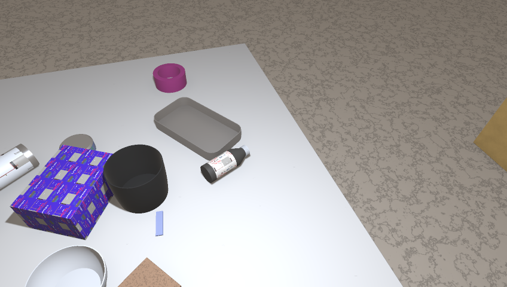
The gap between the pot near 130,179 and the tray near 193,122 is 11 centimeters.
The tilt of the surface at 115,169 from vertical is 1 deg.
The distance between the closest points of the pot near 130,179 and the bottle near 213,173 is 9 centimeters.
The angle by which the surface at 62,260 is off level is 67 deg.
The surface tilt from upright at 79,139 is 90 deg.
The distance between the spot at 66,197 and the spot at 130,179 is 17 centimeters.
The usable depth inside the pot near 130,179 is 10 centimeters.
